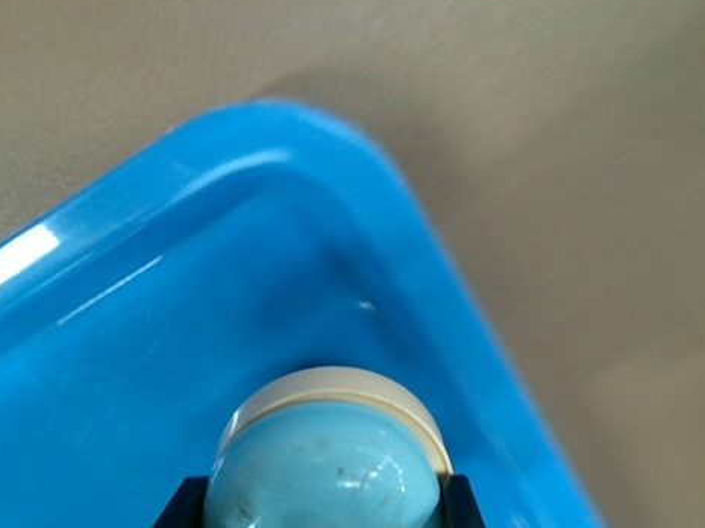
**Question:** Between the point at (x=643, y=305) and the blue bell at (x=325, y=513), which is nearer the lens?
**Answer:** blue bell at (x=325, y=513)

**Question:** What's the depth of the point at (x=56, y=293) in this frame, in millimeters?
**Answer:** 157

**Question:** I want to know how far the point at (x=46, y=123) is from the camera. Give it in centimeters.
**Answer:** 16.0

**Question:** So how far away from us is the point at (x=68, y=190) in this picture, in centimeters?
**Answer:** 16.5

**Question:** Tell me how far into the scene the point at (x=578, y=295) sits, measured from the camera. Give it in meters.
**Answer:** 0.182

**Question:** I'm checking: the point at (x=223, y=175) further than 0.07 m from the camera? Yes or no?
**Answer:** yes

